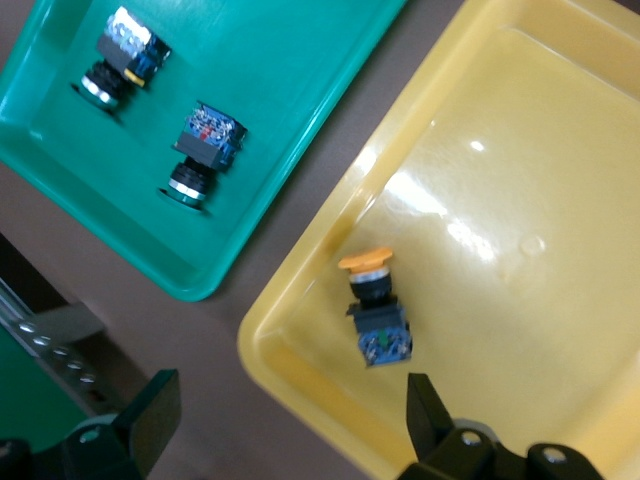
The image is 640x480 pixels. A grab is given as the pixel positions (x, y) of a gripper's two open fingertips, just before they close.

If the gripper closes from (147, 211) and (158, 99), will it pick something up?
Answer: No

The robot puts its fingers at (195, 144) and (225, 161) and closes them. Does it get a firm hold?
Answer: No

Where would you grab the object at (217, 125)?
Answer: [[166, 166], [259, 160]]

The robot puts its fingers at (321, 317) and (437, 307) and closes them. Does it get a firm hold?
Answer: Yes

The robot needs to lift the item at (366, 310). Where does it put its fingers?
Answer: [[334, 312], [415, 294]]

